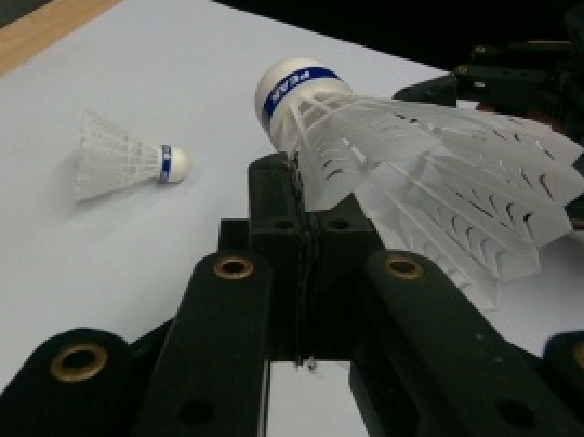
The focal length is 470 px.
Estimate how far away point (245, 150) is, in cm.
37.9
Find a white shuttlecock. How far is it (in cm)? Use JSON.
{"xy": [120, 161], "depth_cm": 31.1}
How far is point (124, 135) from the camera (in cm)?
31.9
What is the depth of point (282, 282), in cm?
8.2
